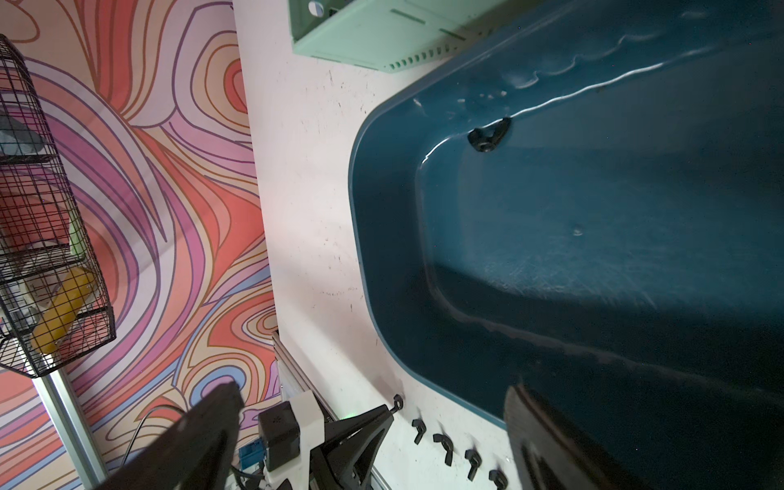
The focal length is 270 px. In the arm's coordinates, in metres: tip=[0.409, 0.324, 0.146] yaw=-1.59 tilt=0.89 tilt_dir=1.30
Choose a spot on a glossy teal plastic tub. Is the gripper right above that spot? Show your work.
Glossy teal plastic tub: pixel (573, 262)
Where the gripper would land: (536, 293)
Error right in the image ~ 0.017 m
Error up in the image ~ 0.024 m
Image right, in the arm's axes = (cos(yaw), sin(yaw)) = (cos(-1.59), sin(-1.59)) = (-0.019, -1.000)
Image up, in the arm's axes = (-sin(yaw), cos(yaw)) = (1.000, -0.019)
Move = error right * image right + error up * image up = 0.017 * (-0.019, -1.000) + 0.024 * (1.000, -0.019) = (0.024, -0.017) m
New position = tip + move = (0.409, 0.324) + (0.024, -0.017) = (0.433, 0.307) m
Distance to move = sqrt(0.024**2 + (-0.017)**2) = 0.029 m
Lined up (within 0.02 m)? 0.029 >= 0.02, so no
